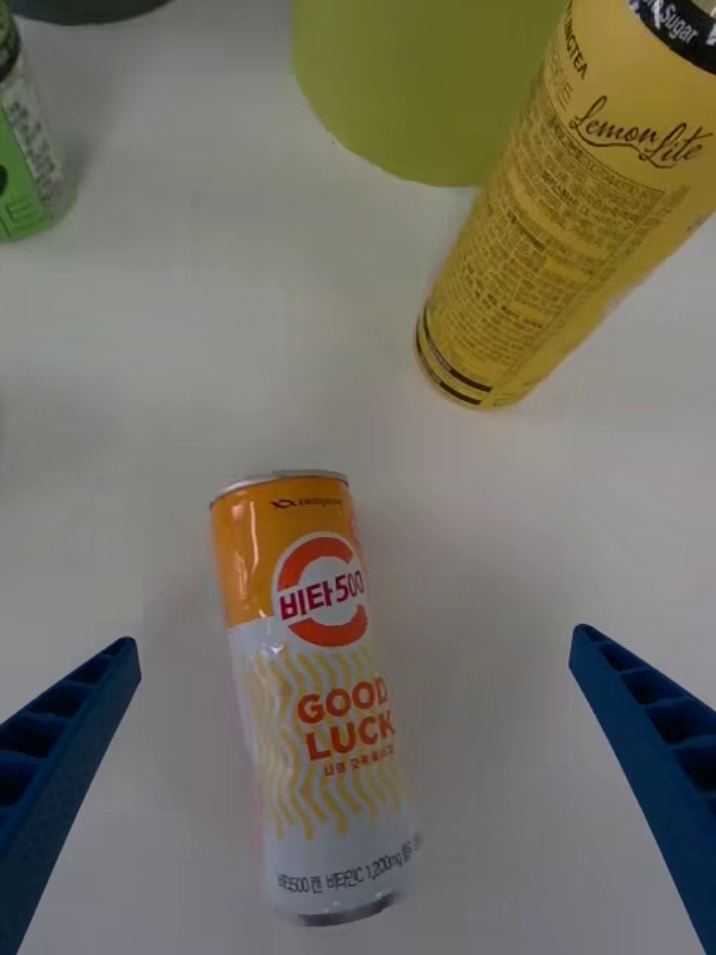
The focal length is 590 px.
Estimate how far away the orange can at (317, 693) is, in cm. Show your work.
Physical size ≈ 13.1 cm
Endpoints: (284, 472), (351, 919)
Size in pixels = sqrt((351 - 284)^2 + (919 - 472)^2) = 452 px
Depth = focal length * physical size / size in pixels = 590 * 13.1 / 452 = 17.1 cm
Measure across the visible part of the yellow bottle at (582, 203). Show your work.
Physical size ≈ 5.6 cm
Endpoints: (499, 164), (675, 248)
Size in pixels = sqrt((675 - 499)^2 + (248 - 164)^2) = 195 px
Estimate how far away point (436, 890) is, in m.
0.213
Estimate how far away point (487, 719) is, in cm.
23.3
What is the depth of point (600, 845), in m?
0.227
